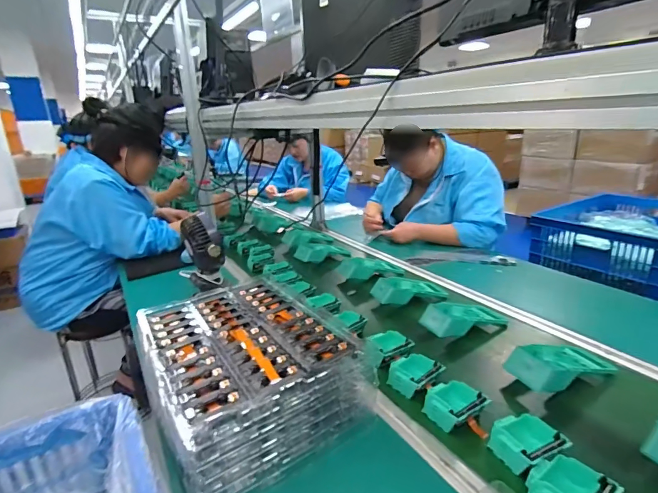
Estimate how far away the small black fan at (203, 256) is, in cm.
100.6
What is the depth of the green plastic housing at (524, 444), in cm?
53.4
